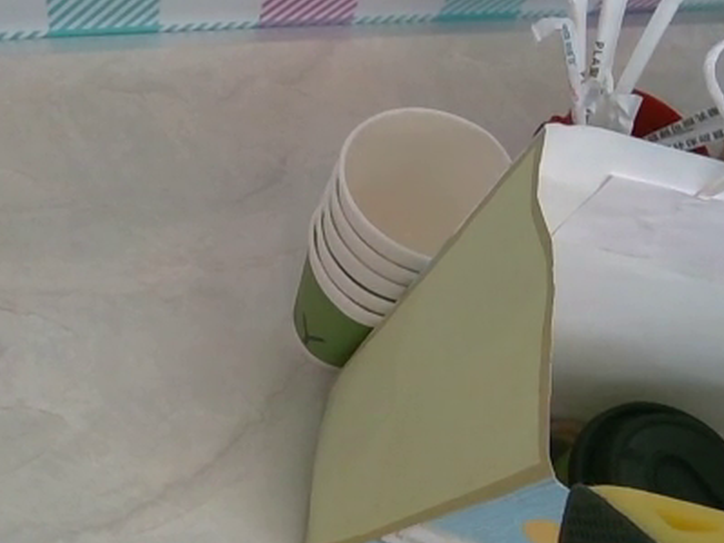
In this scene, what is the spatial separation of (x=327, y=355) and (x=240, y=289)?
79 millimetres

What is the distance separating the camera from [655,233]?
0.276 metres

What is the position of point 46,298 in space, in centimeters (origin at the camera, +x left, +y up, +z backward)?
(19.8, -1.7, -42.7)

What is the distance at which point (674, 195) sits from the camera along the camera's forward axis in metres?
0.255

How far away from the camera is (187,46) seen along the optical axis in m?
0.556

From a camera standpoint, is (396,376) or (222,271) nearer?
(396,376)

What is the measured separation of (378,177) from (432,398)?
13.7 centimetres

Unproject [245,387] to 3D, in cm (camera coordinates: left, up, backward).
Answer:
(7.3, -7.2, -44.0)

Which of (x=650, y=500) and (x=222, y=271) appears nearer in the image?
(x=650, y=500)

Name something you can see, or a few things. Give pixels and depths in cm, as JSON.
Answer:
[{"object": "bag", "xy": [461, 364], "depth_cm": 24.3}]

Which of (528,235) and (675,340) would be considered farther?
(675,340)

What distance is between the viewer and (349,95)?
0.580 meters

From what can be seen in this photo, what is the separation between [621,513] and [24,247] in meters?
0.433

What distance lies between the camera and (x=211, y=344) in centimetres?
44.6

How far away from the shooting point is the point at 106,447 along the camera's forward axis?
1.304 feet

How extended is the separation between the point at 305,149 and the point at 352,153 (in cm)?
21.3

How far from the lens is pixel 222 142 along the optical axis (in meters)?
0.522

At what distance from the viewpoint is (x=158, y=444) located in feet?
1.338
